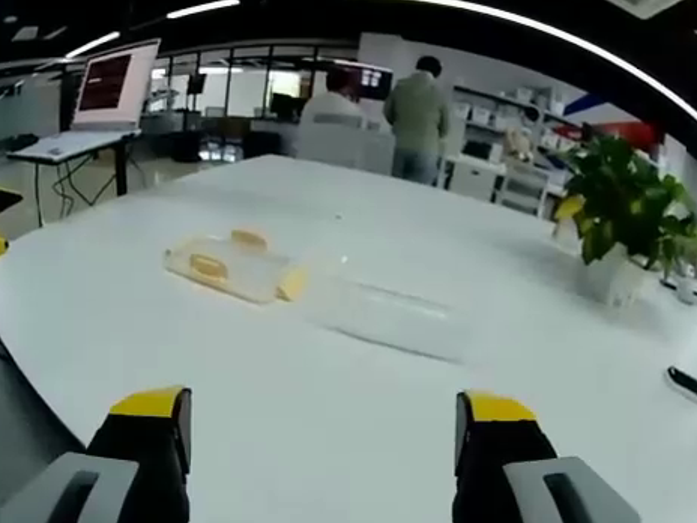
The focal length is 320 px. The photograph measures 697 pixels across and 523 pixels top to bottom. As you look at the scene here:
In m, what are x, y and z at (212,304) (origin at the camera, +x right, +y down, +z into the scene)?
(-0.152, 0.049, 0.334)

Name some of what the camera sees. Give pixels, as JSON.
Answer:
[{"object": "lid", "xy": [230, 265]}]

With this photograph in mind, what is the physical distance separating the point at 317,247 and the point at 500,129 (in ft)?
18.771

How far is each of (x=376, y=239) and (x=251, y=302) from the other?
0.961 feet

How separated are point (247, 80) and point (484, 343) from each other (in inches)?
233.88

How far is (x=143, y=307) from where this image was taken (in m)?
0.299

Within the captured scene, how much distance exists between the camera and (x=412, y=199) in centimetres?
92.5

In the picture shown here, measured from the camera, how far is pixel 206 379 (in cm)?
23.9

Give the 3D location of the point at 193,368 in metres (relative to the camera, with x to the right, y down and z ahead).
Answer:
(-0.135, 0.096, 0.246)

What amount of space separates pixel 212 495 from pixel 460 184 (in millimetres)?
3117

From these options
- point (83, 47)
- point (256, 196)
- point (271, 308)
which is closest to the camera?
point (271, 308)

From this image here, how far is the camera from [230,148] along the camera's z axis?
15.090ft

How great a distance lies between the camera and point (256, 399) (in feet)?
0.769

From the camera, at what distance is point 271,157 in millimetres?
1258

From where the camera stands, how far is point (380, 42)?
4774 mm

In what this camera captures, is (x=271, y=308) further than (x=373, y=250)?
No

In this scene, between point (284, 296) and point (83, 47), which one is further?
point (83, 47)

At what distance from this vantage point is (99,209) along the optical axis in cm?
52.0
